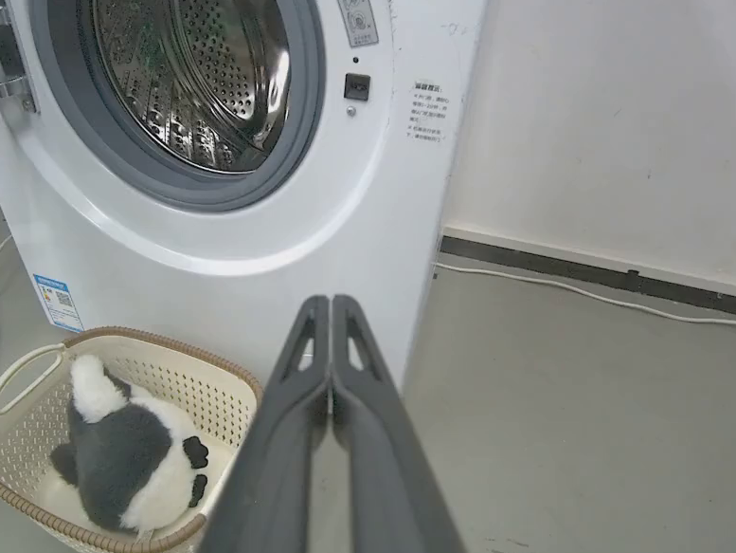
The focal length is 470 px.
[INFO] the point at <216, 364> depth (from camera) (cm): 57.7
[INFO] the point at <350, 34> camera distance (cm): 39.8
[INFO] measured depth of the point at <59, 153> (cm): 55.5
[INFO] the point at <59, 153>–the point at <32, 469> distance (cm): 40.2
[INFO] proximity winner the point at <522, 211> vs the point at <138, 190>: point at <138, 190>
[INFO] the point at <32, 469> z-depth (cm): 53.7
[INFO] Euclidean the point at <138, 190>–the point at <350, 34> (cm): 33.0
